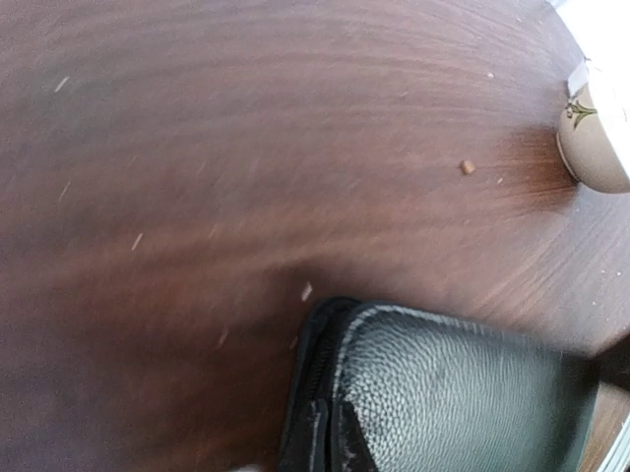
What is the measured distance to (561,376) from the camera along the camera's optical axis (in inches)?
7.76

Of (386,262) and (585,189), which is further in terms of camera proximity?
(585,189)

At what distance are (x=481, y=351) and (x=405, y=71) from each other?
0.180 metres

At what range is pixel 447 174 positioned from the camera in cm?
18.5

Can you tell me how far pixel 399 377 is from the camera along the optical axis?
0.139m

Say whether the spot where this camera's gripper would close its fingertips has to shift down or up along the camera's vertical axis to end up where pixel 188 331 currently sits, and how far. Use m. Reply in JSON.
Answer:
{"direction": "up", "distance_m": 0.021}

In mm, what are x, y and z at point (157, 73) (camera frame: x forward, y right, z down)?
(129, -79, -82)

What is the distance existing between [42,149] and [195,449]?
0.456ft

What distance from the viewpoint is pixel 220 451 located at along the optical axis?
108 mm

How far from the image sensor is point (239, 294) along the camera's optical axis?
0.126 m

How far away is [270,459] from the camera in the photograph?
114mm

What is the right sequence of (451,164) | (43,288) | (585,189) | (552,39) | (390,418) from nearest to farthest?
(43,288), (390,418), (451,164), (585,189), (552,39)

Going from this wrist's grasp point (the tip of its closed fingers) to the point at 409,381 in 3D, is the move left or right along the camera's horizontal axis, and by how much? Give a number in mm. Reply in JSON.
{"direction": "right", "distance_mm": 39}

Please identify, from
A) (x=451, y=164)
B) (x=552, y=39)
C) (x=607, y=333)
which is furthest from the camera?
(x=552, y=39)

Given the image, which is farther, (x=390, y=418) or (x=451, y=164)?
(x=451, y=164)

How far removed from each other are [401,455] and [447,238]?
115 millimetres

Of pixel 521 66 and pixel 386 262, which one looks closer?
pixel 386 262

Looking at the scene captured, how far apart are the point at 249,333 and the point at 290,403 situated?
0.107 ft

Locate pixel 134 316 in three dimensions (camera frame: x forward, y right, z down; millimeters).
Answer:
(108, -70, 26)

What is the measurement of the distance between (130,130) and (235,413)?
0.125 m

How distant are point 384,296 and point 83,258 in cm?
13.0

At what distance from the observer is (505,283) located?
187 mm

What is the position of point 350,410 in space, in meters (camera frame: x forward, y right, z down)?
(0.084, 0.008, 0.046)

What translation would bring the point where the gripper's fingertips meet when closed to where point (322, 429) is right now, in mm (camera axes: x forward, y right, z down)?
(-16, -1, -5)

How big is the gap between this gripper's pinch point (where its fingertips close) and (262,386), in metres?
0.037

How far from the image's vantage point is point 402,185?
169mm

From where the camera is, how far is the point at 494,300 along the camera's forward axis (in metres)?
0.180
